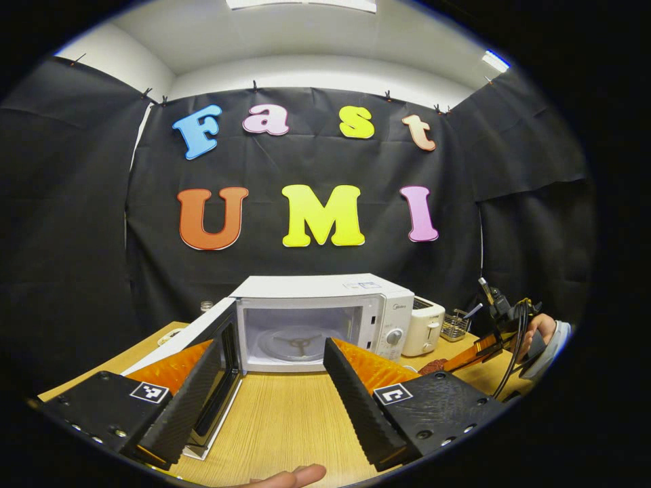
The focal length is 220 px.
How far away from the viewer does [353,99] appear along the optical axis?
95.7 cm

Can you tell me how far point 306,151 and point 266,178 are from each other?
23.9 centimetres

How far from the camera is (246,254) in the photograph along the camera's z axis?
2.641 feet

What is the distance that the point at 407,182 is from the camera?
943 millimetres

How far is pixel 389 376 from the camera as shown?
9.1 centimetres

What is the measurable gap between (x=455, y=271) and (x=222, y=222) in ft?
3.515

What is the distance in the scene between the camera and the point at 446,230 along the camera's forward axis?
0.926m

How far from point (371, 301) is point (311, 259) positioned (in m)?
0.466

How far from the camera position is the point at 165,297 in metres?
0.699

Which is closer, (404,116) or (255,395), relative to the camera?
(255,395)

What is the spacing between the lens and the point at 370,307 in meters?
0.432

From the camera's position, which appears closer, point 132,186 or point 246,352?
point 246,352

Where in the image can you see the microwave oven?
(323, 318)

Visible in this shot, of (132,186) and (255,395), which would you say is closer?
(255,395)

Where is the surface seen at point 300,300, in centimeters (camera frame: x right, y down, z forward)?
(-4.5, 12.5, 40.7)

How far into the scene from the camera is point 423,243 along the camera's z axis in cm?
92.0

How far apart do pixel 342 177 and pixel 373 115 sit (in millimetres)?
498

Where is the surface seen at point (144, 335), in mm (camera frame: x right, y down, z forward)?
(-780, 481, 633)
